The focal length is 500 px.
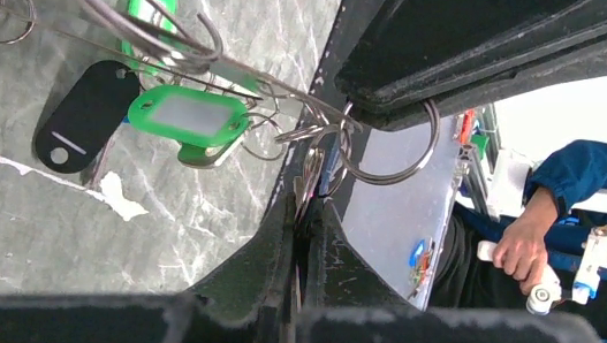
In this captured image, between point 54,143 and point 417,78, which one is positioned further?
point 54,143

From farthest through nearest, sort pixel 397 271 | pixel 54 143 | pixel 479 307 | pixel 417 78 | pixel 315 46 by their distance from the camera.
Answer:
1. pixel 479 307
2. pixel 397 271
3. pixel 315 46
4. pixel 54 143
5. pixel 417 78

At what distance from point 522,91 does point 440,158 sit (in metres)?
0.636

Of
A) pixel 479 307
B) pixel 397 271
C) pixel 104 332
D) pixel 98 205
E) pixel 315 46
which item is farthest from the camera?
pixel 479 307

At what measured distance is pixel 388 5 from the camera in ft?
0.352

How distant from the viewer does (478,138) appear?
2.943 feet

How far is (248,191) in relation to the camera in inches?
12.65

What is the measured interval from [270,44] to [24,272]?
18.3 cm

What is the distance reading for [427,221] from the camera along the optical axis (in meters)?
0.727

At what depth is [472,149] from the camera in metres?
0.828

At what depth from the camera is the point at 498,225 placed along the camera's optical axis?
1.129 m

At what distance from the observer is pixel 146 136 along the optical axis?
0.239 meters

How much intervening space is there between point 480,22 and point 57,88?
16.5 centimetres

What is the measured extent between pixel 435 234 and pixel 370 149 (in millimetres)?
361

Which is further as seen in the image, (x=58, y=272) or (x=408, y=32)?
(x=58, y=272)

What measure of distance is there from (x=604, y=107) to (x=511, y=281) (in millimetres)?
1090

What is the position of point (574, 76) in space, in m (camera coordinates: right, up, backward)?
(0.058, 0.020, -0.102)

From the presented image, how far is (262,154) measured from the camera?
1.069 ft

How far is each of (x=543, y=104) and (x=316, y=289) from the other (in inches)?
81.30

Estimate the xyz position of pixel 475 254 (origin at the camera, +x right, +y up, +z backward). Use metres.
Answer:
(0.400, -0.193, -1.143)

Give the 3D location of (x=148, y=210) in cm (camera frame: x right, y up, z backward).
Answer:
(-7.6, -1.9, -25.1)

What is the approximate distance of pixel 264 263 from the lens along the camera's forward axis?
9.6cm

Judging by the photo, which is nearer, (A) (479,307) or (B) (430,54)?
(B) (430,54)
